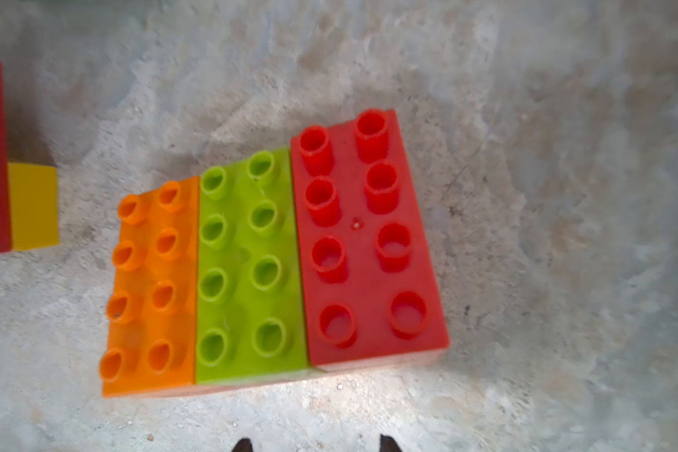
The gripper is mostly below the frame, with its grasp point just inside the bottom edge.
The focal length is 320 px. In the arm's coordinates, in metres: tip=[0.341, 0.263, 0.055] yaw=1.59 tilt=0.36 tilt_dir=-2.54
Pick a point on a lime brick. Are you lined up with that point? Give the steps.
Lime brick: at (251, 330)
Spot straight below the gripper: (333, 382)
Gap right in the picture ≈ -0.015 m
Gap up in the picture ≈ 0.037 m
Picture right, in the arm's axes = (cos(yaw), sin(yaw)) = (cos(1.59), sin(1.59)) = (-0.019, 1.000)
Picture up, in the arm's axes = (-sin(yaw), cos(yaw)) = (-1.000, -0.019)
Move = gap right * picture right + gap up * picture up = -0.015 * (-0.019, 1.000) + 0.037 * (-1.000, -0.019) = (-0.037, -0.016) m
Target = tip + move = (0.341, 0.263) + (-0.037, -0.016) = (0.304, 0.247) m
Length of the move = sqrt((-0.037)^2 + (-0.016)^2) = 0.040 m
Lined up (within 0.02 m)? 0.040 >= 0.02, so no
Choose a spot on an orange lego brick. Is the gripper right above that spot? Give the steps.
Orange lego brick: at (149, 357)
Spot straight below the gripper: (333, 382)
Gap right in the picture ≈ -0.044 m
Gap up in the picture ≈ 0.028 m
Picture right, in the arm's axes = (cos(yaw), sin(yaw)) = (cos(1.59), sin(1.59)) = (-0.019, 1.000)
Picture up, in the arm's axes = (-sin(yaw), cos(yaw)) = (-1.000, -0.019)
Move = gap right * picture right + gap up * picture up = -0.044 * (-0.019, 1.000) + 0.028 * (-1.000, -0.019) = (-0.027, -0.045) m
Target = tip + move = (0.341, 0.263) + (-0.027, -0.045) = (0.314, 0.218) m
Length of the move = sqrt((-0.027)^2 + (-0.045)^2) = 0.052 m
Lined up (within 0.02 m)? 0.052 >= 0.02, so no
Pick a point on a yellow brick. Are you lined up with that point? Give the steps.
Yellow brick: at (32, 179)
Spot straight below the gripper: (333, 382)
Gap right in the picture ≈ -0.123 m
Gap up in the picture ≈ 0.077 m
Picture right, in the arm's axes = (cos(yaw), sin(yaw)) = (cos(1.59), sin(1.59)) = (-0.019, 1.000)
Picture up, in the arm's axes = (-sin(yaw), cos(yaw)) = (-1.000, -0.019)
Move = gap right * picture right + gap up * picture up = -0.123 * (-0.019, 1.000) + 0.077 * (-1.000, -0.019) = (-0.075, -0.124) m
Target = tip + move = (0.341, 0.263) + (-0.075, -0.124) = (0.266, 0.139) m
Length of the move = sqrt((-0.075)^2 + (-0.124)^2) = 0.145 m
Lined up (within 0.02 m)? 0.145 >= 0.02, so no
